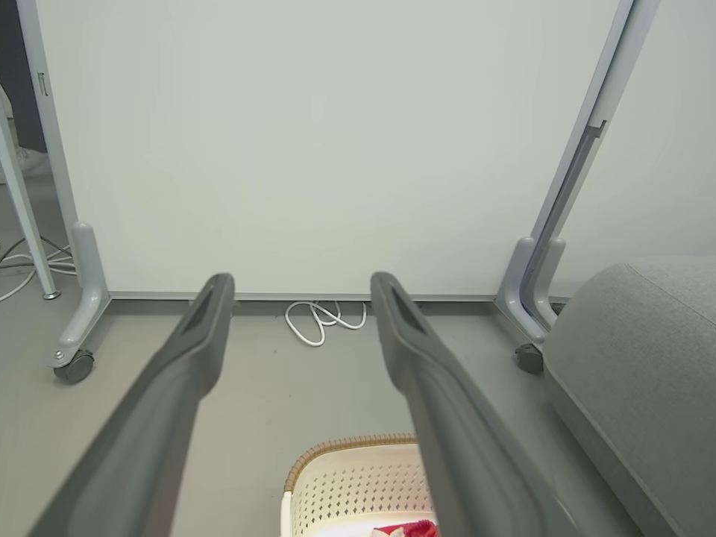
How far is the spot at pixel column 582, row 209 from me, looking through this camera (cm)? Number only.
87.3
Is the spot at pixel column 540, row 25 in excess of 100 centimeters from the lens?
nope
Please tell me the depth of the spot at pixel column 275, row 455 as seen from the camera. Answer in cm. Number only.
58.5
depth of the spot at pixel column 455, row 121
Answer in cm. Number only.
70.5
